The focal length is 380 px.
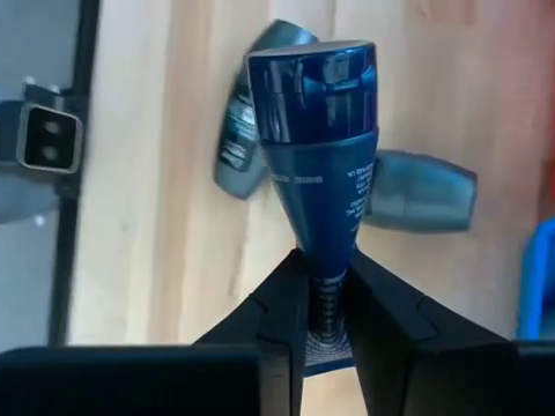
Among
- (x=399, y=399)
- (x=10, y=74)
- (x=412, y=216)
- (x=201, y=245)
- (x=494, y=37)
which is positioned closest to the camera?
(x=399, y=399)

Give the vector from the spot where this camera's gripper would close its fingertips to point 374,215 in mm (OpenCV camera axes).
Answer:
(37, -14, 97)

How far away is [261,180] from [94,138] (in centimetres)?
14.9

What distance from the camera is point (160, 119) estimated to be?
0.284m

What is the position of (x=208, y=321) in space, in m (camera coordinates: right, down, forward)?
(-0.049, 0.081, 0.270)

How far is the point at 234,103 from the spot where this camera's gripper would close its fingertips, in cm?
15.2

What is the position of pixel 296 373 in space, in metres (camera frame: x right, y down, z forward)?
(0.003, 0.029, 0.065)

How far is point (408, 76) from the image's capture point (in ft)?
0.762

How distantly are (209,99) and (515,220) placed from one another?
215 mm

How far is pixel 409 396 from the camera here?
6.0cm

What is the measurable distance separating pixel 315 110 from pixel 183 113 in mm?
230

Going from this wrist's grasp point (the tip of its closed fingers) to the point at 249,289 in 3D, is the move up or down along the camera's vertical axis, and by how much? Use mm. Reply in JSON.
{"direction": "down", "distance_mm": 38}

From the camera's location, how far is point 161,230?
11.12 inches

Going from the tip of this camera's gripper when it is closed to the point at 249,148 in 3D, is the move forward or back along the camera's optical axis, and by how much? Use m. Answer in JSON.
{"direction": "forward", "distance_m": 0.122}

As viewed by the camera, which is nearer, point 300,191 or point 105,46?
point 300,191

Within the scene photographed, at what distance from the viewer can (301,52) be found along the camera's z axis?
0.068 meters

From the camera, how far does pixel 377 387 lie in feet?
0.245

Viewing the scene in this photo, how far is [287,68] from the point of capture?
6.6 cm

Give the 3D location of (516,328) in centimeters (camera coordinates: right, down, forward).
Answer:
(14.1, 7.1, 21.2)

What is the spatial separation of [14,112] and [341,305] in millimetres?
265

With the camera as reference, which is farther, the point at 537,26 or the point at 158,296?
the point at 158,296

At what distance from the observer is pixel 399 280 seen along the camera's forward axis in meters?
0.081

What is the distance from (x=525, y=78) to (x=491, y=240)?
9.9 cm

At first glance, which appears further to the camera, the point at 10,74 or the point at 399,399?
the point at 10,74

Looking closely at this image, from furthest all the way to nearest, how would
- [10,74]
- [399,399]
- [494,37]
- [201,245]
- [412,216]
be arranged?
[10,74], [201,245], [494,37], [412,216], [399,399]

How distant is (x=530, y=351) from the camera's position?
0.109ft

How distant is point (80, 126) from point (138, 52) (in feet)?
0.234
